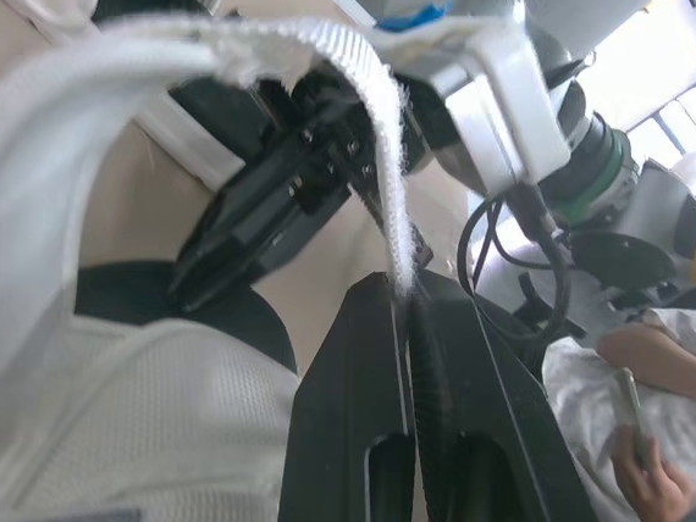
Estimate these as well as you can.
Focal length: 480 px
Looking through the camera, the surface at (153, 446) is about 9.4cm away.
The distance between the lens and the surface at (170, 198) is 22.7cm.
Between the surface at (6, 431) and the surface at (166, 182), the more distant from the lens is the surface at (166, 182).
